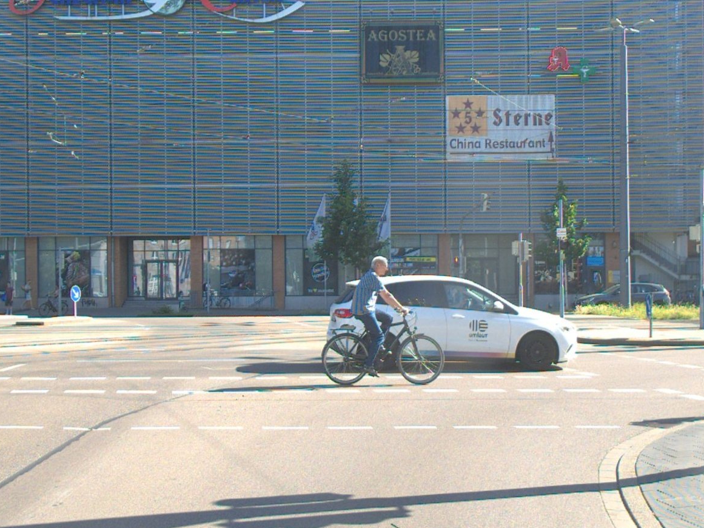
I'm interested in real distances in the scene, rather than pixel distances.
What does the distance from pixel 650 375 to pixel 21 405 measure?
9.75 m

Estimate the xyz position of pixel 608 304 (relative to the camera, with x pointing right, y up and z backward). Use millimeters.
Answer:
(11305, -1694, -43336)

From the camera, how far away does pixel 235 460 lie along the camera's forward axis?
844cm

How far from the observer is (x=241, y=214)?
62917mm

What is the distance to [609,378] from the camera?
15326mm

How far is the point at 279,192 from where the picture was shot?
6286 cm

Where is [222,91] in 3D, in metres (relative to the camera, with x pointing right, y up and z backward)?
(-8.30, 10.56, -62.97)

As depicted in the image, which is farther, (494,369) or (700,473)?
(494,369)

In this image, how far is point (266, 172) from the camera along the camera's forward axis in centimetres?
6297

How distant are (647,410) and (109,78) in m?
56.1

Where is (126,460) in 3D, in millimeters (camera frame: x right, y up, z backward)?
(-1921, -1594, -8265)

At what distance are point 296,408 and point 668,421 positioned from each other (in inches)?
168

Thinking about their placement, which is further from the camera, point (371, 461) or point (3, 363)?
point (3, 363)

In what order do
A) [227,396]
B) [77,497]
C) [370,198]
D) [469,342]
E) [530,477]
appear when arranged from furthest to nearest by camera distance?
[370,198], [469,342], [227,396], [530,477], [77,497]

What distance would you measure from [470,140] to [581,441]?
54275mm

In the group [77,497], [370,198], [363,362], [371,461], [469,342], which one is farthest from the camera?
[370,198]

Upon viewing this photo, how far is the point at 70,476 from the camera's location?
7.66m

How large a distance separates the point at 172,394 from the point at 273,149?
2000 inches

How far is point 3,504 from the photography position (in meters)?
6.81

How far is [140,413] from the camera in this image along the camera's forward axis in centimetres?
1125

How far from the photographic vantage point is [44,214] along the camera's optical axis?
62.8m

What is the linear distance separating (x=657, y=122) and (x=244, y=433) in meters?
58.0

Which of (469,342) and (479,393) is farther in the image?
(469,342)
